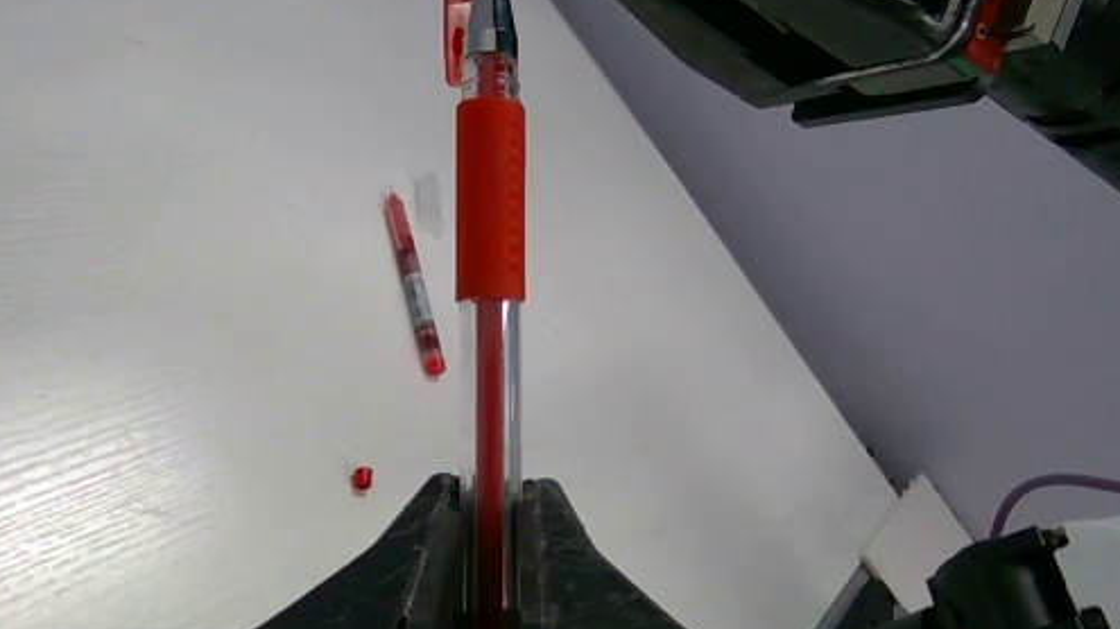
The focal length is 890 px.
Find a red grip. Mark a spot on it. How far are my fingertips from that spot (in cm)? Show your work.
Where the fingertips would meet: at (494, 494), depth ≈ 14.9 cm
Red grip: at (489, 123), depth ≈ 12.7 cm
Forward = object depth - fingertip depth = 12.7 - 14.9 = -2.2 cm
Right of the fingertips ≈ 0.0 cm
Down from the fingertips ≈ -5.6 cm
Distance = √(forward² + right² + down²) = √((-2.2)² + 0.0² + (-5.6)²) = 6.0 cm
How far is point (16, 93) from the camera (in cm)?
36.9
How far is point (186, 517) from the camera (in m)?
0.322
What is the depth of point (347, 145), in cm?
49.7
